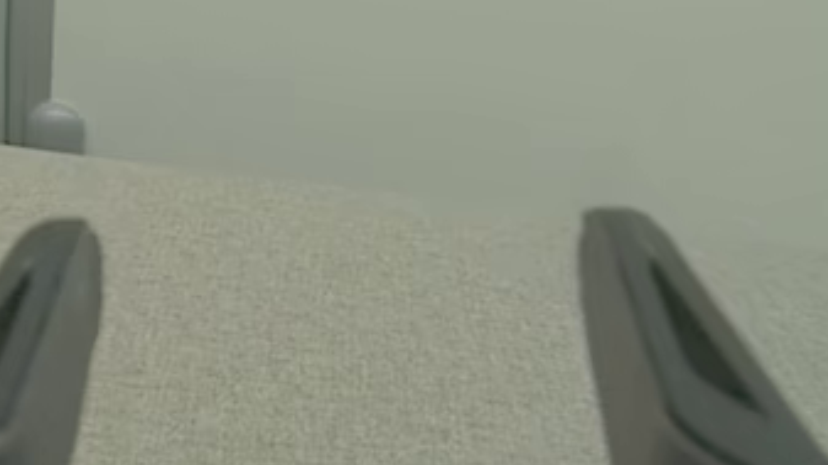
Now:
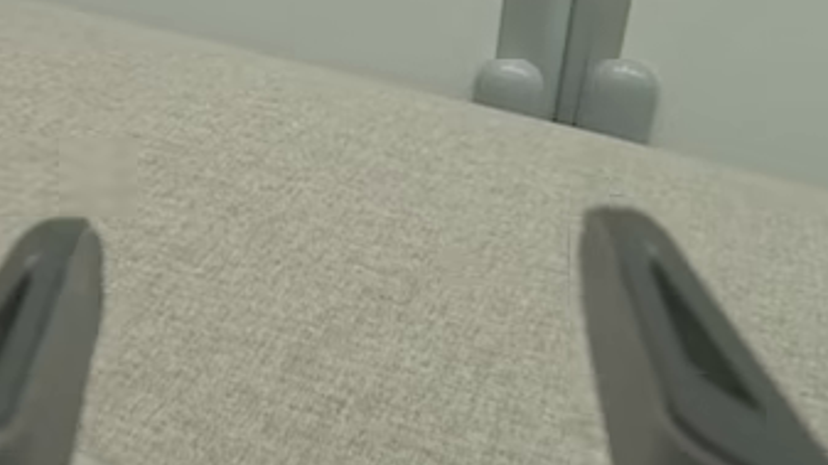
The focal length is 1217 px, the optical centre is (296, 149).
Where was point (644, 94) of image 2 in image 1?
[74, 129]
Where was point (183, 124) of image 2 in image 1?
out of view
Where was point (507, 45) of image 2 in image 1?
out of view
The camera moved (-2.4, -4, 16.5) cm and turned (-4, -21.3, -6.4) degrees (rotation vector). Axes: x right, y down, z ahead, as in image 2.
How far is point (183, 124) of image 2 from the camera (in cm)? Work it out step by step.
Match in image 1: out of view, so can't triangulate
Depth ~ 32.2 cm
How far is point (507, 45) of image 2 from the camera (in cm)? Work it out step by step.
Match in image 1: out of view, so can't triangulate
Depth ~ 64.6 cm
